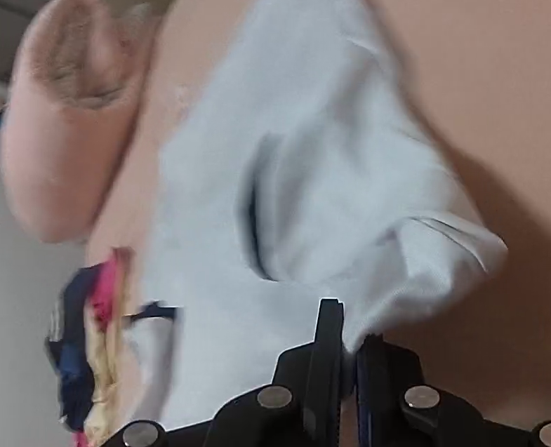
> How far is pixel x=264, y=27 from me, looking through this camera?
approx. 405 mm
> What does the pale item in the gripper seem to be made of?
Soft fabric
> Please report the distance between the lens and pixel x=335, y=365.
approx. 99 mm
> From this vantage point, how far off is pixel x=168, y=29?
approx. 1123 mm
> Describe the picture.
A black gripper pinches a pale, whitish-blue cloth item lying on a peach-coloured surface, with a pink bundle and some colourful items off to the left.
> What is the direct line distance between pixel x=52, y=182 and the rolled pink quilt at x=71, y=110?
approx. 217 mm
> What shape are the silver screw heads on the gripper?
They are round.
